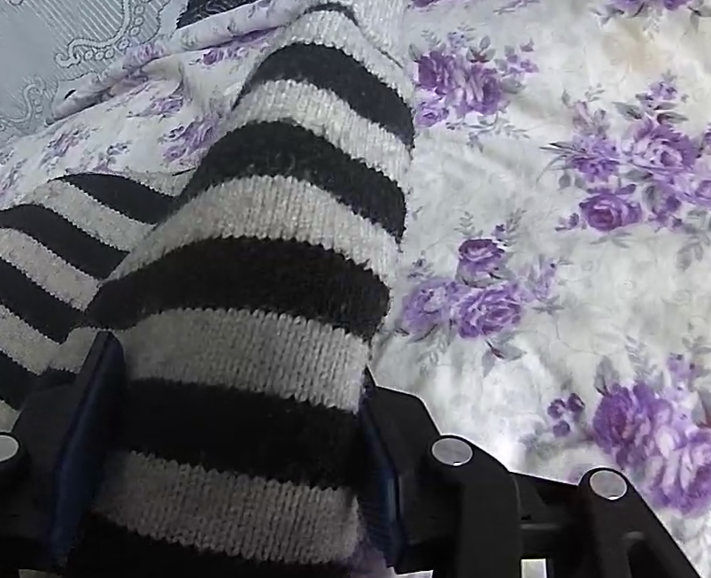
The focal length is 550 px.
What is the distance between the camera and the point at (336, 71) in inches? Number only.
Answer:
4.7
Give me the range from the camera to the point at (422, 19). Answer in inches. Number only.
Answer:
9.4
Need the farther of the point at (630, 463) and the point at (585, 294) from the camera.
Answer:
point at (585, 294)
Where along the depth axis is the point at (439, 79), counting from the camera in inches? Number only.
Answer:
8.7
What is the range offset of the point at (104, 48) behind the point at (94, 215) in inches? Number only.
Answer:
11.5
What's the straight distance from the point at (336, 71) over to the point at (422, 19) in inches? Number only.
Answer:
5.8
